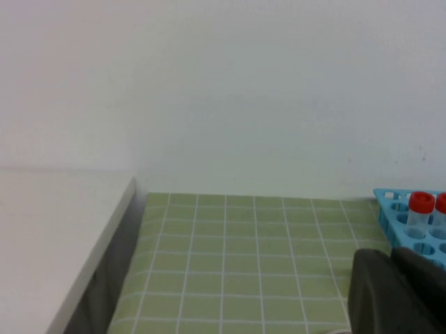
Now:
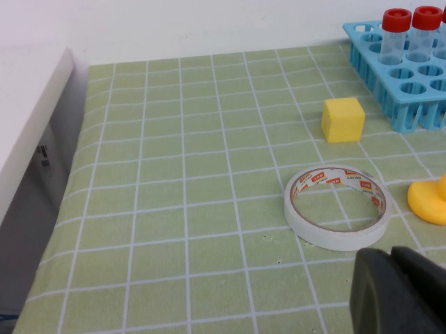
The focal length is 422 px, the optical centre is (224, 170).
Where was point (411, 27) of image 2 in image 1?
[434, 210]
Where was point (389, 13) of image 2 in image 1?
[416, 196]
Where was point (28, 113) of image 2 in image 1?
[95, 239]
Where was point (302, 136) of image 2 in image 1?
[331, 292]
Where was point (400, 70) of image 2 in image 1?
[423, 245]
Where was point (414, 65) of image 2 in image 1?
[436, 242]
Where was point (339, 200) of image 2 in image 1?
out of view
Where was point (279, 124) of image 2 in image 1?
[311, 277]
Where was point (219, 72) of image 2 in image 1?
[259, 214]
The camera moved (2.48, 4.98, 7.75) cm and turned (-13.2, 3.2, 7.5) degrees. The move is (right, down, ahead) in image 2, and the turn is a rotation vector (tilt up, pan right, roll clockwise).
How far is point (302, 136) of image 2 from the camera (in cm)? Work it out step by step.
Same point in image 1: (331, 292)
Lens distortion: small
Corrected for the turn = (331, 292) rotated by (13.2, -3.2, -7.5) degrees = (311, 178)
Parallax in y = 178 - 136 = 42 px
Pixels from centre = 178 - 170 = 8 px
Depth = (focal length * move down - pixels from centre * move ahead) / parallax = (422 * 4.98 - 8 * 7.75) / 42 = (2101.56 - 62) / 42 = 2039.56 / 42 = 48.6 cm
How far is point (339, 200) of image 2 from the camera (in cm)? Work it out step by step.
Same point in image 1: out of view, so can't triangulate
Depth by eye: about 40.3 cm
